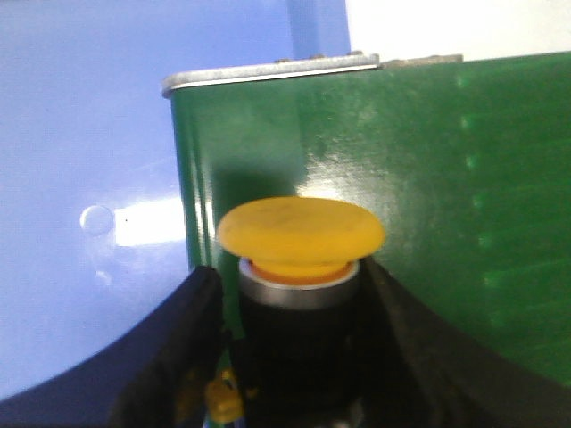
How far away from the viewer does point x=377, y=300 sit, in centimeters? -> about 9.9 centimetres
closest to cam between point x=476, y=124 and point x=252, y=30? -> point x=476, y=124
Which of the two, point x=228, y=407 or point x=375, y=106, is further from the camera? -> point x=375, y=106
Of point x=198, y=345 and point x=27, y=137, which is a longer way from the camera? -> point x=27, y=137
